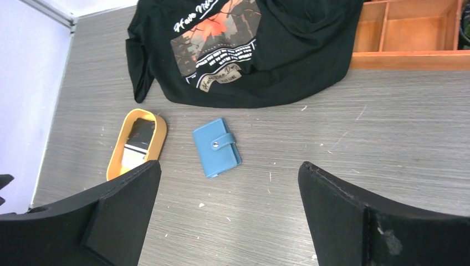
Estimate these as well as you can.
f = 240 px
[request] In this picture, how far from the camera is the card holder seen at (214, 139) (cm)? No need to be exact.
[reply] About 47 centimetres
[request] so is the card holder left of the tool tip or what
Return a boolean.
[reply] True
